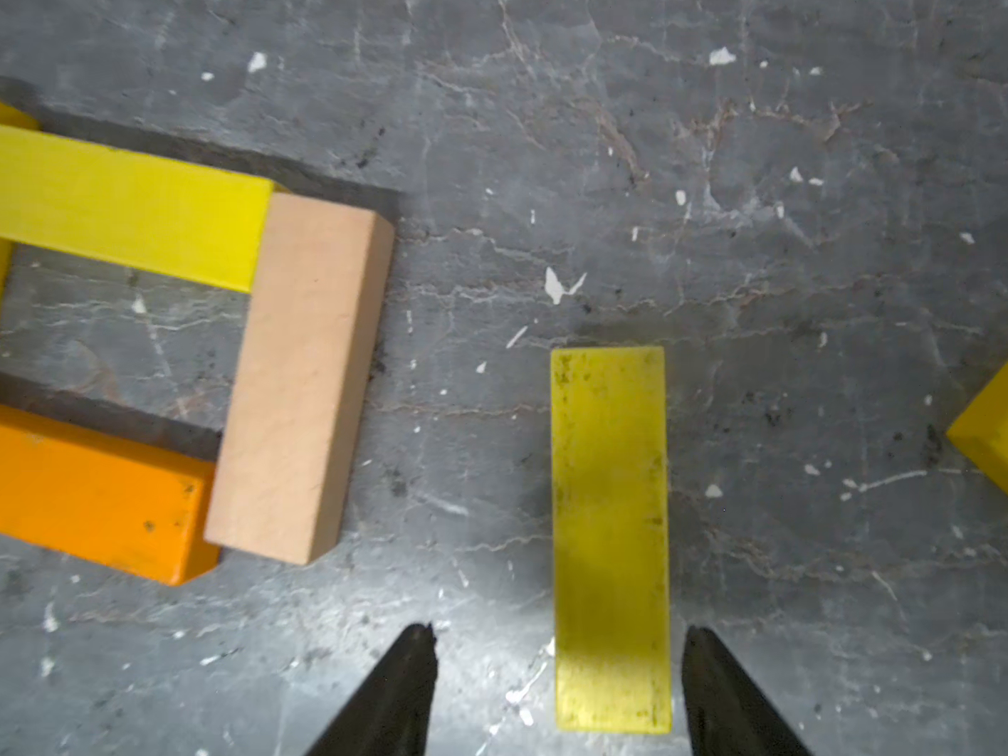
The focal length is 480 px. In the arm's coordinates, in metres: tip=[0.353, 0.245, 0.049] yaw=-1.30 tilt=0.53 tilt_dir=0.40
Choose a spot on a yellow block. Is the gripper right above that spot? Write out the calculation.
Yellow block: at (611, 575)
Spot straight below the gripper: (575, 598)
Gap right in the image ≈ 0.009 m
Gap up in the image ≈ 0.006 m
Image right, in the arm's axes = (cos(yaw), sin(yaw)) = (cos(-1.30), sin(-1.30)) = (0.267, -0.964)
Image up, in the arm's axes = (-sin(yaw), cos(yaw)) = (0.964, 0.267)
Move = gap right × image right + gap up × image up = 0.009 × (0.267, -0.964) + 0.006 × (0.964, 0.267) = (0.008, -0.007) m
Goal = tip + move = (0.353, 0.245) + (0.008, -0.007) = (0.361, 0.238) m
Distance to move = √(0.008² + (-0.007)²) = 0.011 m
Lined up (within 0.02 m)? 0.011 < 0.02, so yes
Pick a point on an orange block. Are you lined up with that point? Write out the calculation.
Orange block: at (103, 497)
Spot straight below the gripper: (575, 598)
Gap right in the image ≈ -0.129 m
Gap up in the image ≈ 0.020 m
Image right, in the arm's axes = (cos(yaw), sin(yaw)) = (cos(-1.30), sin(-1.30)) = (0.267, -0.964)
Image up, in the arm's axes = (-sin(yaw), cos(yaw)) = (0.964, 0.267)
Move = gap right × image right + gap up × image up = -0.129 × (0.267, -0.964) + 0.020 × (0.964, 0.267) = (-0.015, 0.130) m
Goal = tip + move = (0.353, 0.245) + (-0.015, 0.130) = (0.338, 0.375) m
Distance to move = √((-0.015)² + 0.130²) = 0.131 m
Lined up (within 0.02 m)? 0.131 ≥ 0.02, so no
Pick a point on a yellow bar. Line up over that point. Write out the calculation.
Yellow bar: at (137, 210)
Spot straight below the gripper: (575, 598)
Gap right in the image ≈ -0.121 m
Gap up in the image ≈ 0.094 m
Image right, in the arm's axes = (cos(yaw), sin(yaw)) = (cos(-1.30), sin(-1.30)) = (0.267, -0.964)
Image up, in the arm's axes = (-sin(yaw), cos(yaw)) = (0.964, 0.267)
Move = gap right × image right + gap up × image up = -0.121 × (0.267, -0.964) + 0.094 × (0.964, 0.267) = (0.058, 0.142) m
Goal = tip + move = (0.353, 0.245) + (0.058, 0.142) = (0.411, 0.387) m
Distance to move = √(0.058² + 0.142²) = 0.153 m
Lined up to begin with (within 0.02 m)? 0.153 ≥ 0.02, so no
